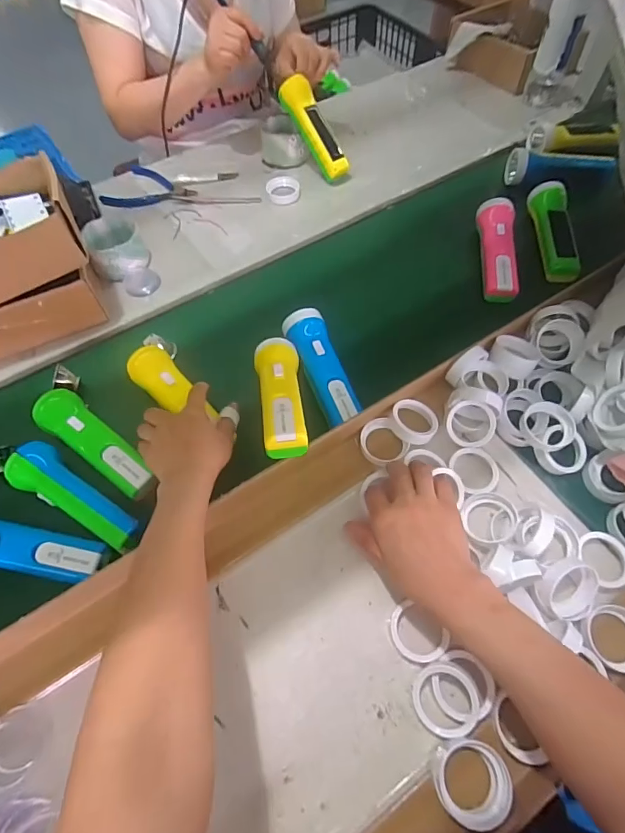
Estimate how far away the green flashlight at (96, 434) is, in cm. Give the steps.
Edge pixels: (40, 396), (151, 482)
Real size ≈ 15.6 cm
Apparent size = √((151 − 40)² + (482 − 396)²) = 140 px
Focal length ≈ 440 px
Distance = focal length × real size / apparent size = 440 × 15.6 / 140 = 49.0 cm
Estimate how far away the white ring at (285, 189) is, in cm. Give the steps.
Edge pixels: (265, 190), (300, 190)
Real size ≈ 5.8 cm
Apparent size = 300 − 265 = 35 px
Distance = focal length × real size / apparent size = 440 × 5.8 / 35 = 72.9 cm
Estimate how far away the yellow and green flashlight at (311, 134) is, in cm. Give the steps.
Edge pixels: (287, 78), (338, 181)
Real size ≈ 18.8 cm
Apparent size = √((338 − 287)² + (181 − 78)²) = 115 px
Distance = focal length × real size / apparent size = 440 × 18.8 / 115 = 71.9 cm
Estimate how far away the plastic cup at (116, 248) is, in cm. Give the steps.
Edge pixels: (89, 222), (122, 281)
Real size ≈ 9.8 cm
Apparent size = √((122 − 89)² + (281 − 222)²) = 68 px
Distance = focal length × real size / apparent size = 440 × 9.8 / 68 = 63.4 cm
